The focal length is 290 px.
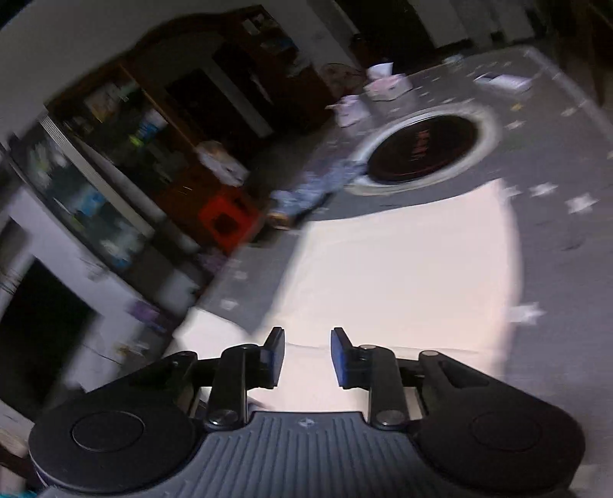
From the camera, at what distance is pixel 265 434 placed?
0.050m

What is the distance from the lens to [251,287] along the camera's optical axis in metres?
0.446

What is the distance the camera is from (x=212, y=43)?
11.314 ft

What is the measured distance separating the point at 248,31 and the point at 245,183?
8.047 ft

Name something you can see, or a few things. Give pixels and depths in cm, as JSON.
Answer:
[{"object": "sweater", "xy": [402, 267], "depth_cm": 27.6}]

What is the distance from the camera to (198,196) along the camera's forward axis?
2210mm

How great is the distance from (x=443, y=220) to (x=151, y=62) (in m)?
3.739

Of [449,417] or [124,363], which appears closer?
[449,417]

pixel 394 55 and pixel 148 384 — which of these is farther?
pixel 394 55

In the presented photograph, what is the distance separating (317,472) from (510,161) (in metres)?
0.390

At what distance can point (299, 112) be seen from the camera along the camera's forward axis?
11.688ft

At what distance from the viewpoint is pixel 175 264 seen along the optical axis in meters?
1.992

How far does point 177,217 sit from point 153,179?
1.442 ft

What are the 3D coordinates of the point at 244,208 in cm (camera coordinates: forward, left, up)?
(211.3, 46.9, 43.3)

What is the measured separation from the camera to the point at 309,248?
15.81 inches

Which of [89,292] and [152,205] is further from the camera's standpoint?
[152,205]

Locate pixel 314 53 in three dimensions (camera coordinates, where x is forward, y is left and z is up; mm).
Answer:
(3341, -126, 3123)

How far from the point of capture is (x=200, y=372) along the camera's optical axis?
0.084 m
